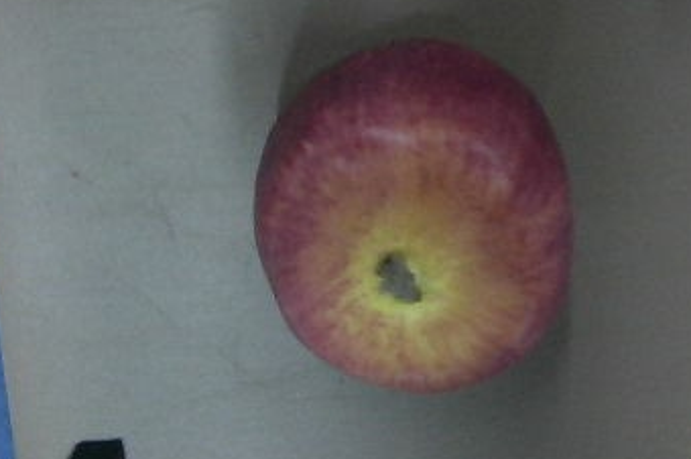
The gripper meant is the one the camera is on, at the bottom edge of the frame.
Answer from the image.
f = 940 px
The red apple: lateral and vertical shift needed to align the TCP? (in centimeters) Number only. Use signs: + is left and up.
(-0.4, 3.4)
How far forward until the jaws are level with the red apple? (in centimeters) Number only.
3.9
